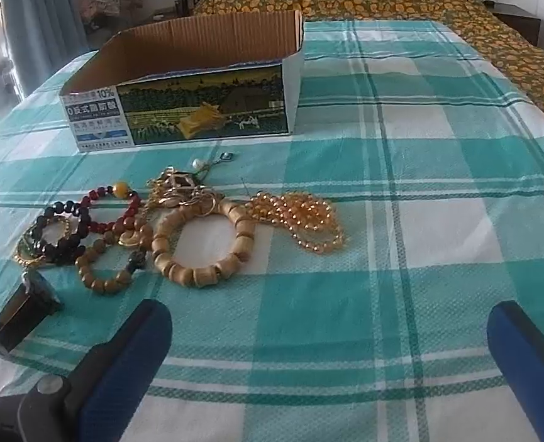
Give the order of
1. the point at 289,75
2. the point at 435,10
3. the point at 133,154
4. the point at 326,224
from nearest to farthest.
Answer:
the point at 326,224 → the point at 289,75 → the point at 133,154 → the point at 435,10

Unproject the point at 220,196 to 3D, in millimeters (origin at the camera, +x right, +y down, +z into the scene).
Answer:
(-44, -20, 326)

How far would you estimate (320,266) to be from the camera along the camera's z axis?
0.271 metres

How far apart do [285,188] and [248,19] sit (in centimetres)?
30.3

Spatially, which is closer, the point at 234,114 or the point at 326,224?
the point at 326,224

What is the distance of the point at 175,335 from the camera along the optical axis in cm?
24.1

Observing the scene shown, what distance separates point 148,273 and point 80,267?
6.2 centimetres

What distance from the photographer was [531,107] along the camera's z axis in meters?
0.384

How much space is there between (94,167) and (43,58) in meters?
1.641

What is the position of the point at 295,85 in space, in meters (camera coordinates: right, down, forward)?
(0.022, -0.140, 0.385)

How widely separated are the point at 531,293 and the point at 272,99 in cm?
29.5

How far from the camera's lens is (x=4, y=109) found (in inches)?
78.88

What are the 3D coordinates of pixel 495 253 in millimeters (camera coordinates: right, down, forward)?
(164, 27, 252)

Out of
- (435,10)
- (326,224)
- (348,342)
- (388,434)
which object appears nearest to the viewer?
(388,434)

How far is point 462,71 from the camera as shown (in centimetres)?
48.7

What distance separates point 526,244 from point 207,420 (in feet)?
0.837

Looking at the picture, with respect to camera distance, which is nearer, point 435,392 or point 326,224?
point 435,392

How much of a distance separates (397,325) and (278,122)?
0.821 feet

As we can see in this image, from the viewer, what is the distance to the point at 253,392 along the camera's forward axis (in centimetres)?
20.7

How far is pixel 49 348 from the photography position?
0.239 meters

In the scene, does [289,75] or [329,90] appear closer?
[289,75]

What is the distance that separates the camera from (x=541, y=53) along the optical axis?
1242 millimetres

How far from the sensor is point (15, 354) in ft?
0.770
